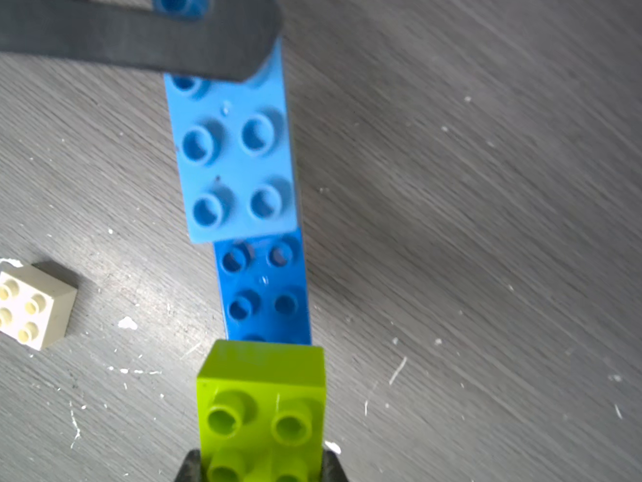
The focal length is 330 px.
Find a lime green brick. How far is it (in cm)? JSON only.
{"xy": [261, 383], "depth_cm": 7.4}
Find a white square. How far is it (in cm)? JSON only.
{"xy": [32, 306], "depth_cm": 17.0}
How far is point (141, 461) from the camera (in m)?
0.21
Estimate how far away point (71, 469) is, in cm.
21.5
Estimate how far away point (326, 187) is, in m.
0.16
